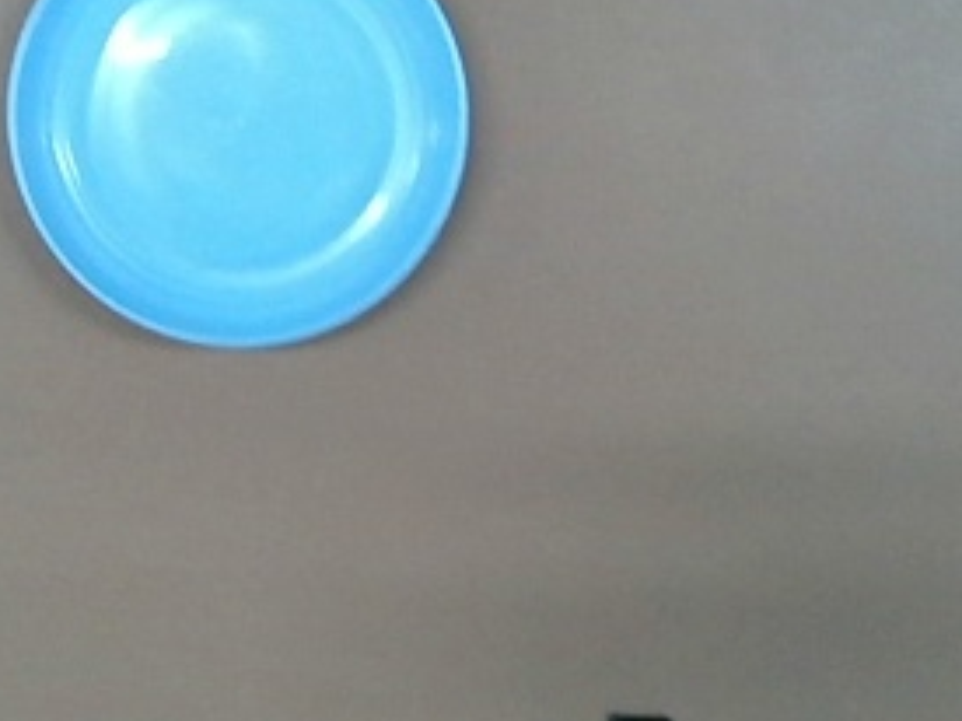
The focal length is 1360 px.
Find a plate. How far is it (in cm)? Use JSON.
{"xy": [239, 85], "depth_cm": 60.3}
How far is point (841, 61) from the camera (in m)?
0.620
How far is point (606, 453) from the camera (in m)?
0.630
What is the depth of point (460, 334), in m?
0.622
